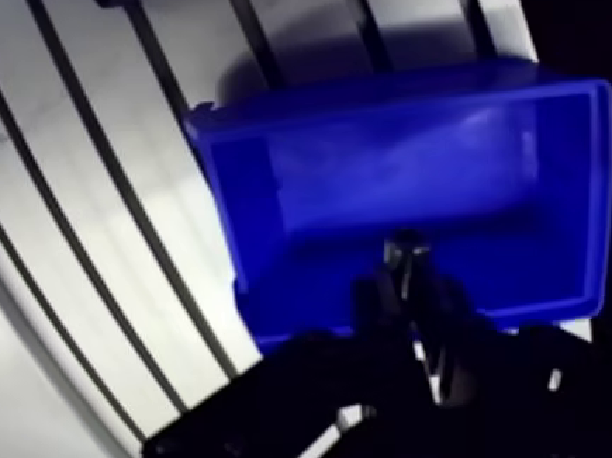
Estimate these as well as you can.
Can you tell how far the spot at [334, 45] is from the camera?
~9.6 inches
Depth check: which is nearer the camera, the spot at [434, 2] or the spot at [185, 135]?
The spot at [434, 2]
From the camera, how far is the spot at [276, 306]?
~10.0 inches
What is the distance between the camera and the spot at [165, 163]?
~10.9 inches
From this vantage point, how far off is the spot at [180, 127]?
~10.5 inches
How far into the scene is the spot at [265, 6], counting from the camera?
~9.3 inches
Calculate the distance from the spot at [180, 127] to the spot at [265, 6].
~3.0 inches
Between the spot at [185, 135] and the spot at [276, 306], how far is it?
~3.9 inches
